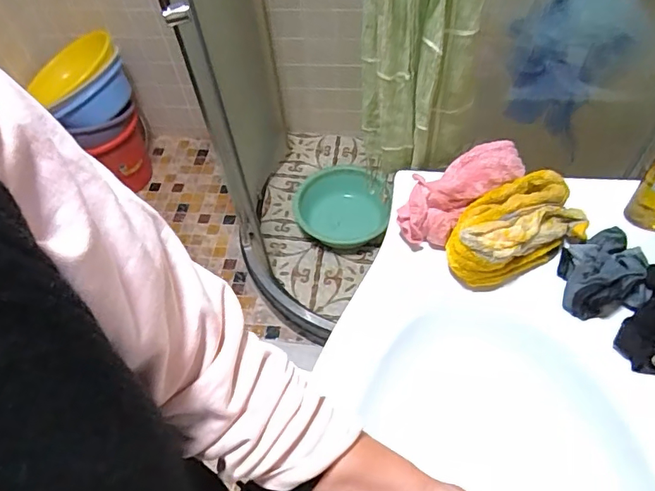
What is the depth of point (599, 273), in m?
0.555
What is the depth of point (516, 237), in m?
0.564
